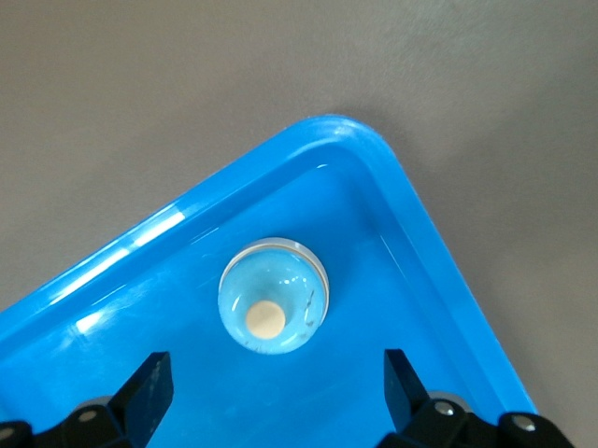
Prompt: Estimate the distance from the camera to the bell seen at (x=274, y=296). Use inches.
Response: ~7.2 in

Prompt: What's the distance to the point at (x=197, y=220) from the camera position? Use inches.
Response: ~7.5 in

Prompt: Say whether the point at (x=371, y=232) is located less than 4 in from the camera that shot this.
Response: no

Prompt: Looking at this photo, what's the depth of the point at (x=575, y=361)? Use inches.
Response: ~8.7 in

Prompt: For this image, determine the depth of the point at (x=476, y=348). Use inches.
Response: ~7.5 in

